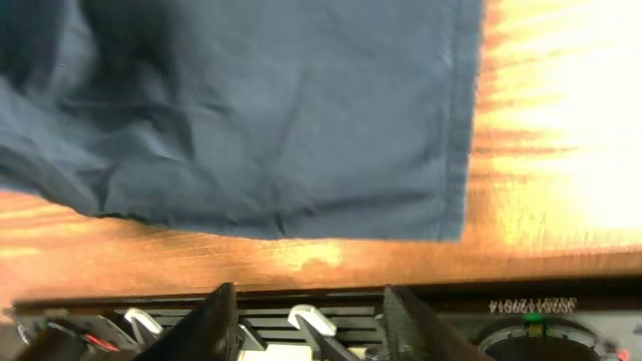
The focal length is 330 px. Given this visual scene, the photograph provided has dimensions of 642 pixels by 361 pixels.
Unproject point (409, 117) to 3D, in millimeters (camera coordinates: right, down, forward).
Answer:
(46, -31, 163)

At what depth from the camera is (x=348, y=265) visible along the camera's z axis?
24.5cm

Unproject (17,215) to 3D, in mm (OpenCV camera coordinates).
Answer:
(-295, 35, 317)

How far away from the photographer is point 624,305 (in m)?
0.178

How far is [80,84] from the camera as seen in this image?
20.0 centimetres

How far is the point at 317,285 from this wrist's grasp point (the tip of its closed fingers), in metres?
0.183

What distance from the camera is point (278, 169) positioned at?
204mm

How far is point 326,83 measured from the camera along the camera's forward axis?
0.534 feet

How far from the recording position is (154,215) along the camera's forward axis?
262 mm

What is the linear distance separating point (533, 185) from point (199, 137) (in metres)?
0.193

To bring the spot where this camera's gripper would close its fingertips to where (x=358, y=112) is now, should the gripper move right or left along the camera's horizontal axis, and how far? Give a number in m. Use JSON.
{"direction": "right", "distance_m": 0.021}

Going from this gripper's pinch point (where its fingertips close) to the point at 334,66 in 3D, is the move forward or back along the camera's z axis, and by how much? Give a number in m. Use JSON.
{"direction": "forward", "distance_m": 0.062}

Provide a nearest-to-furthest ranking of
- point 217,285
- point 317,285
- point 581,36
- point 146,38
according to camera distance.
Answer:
point 581,36 → point 146,38 → point 317,285 → point 217,285

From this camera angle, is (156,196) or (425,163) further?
(156,196)

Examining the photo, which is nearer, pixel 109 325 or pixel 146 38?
pixel 146 38

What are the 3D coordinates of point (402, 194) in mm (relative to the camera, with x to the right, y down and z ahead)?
(50, 9, 192)

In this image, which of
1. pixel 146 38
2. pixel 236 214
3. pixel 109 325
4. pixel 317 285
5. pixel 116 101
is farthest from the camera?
pixel 109 325

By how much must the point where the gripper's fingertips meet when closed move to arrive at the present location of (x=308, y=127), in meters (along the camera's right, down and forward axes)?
(-0.005, -0.063, 0.086)

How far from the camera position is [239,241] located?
0.850 ft

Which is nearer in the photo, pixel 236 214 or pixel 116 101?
pixel 116 101

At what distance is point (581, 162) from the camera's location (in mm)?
157

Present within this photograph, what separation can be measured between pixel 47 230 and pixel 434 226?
1.195ft

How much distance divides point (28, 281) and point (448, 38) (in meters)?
0.545

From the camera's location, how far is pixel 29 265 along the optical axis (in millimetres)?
384

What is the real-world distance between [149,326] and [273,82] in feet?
1.064

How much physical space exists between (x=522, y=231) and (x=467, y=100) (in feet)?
0.301

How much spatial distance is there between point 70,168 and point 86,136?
0.164 feet
